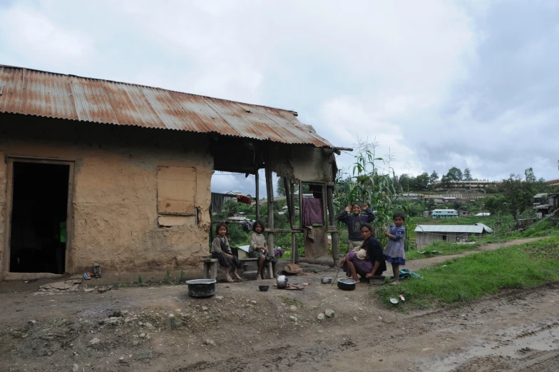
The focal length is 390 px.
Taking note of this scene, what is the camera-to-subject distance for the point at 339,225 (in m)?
13.4

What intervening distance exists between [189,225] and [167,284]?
3.86ft

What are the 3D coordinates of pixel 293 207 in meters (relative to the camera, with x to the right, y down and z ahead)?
(0.34, 0.52, 9.59)

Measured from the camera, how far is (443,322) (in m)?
6.03

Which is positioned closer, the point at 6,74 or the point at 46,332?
the point at 46,332

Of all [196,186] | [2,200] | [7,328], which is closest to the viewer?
[7,328]

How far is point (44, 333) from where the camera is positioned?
14.9 ft

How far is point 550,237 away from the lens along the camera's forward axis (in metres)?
15.1

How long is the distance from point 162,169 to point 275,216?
16032mm

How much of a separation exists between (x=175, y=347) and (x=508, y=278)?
697 centimetres

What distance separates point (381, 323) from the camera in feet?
19.4

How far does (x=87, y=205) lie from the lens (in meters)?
6.98

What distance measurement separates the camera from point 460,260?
32.5ft

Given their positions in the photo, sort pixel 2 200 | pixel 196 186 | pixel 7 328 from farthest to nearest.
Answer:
pixel 196 186 > pixel 2 200 > pixel 7 328

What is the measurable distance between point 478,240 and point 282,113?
1084 centimetres

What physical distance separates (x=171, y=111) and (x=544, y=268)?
9.50m

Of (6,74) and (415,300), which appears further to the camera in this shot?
(6,74)

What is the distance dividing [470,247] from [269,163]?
8373mm

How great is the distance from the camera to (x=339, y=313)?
19.8 ft

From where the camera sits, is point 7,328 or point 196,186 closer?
point 7,328

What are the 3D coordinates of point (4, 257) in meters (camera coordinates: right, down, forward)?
(-4.55, 1.18, 6.52)

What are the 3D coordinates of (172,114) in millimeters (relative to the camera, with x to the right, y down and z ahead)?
(-2217, -1483, 8188)

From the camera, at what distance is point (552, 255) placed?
11.0m
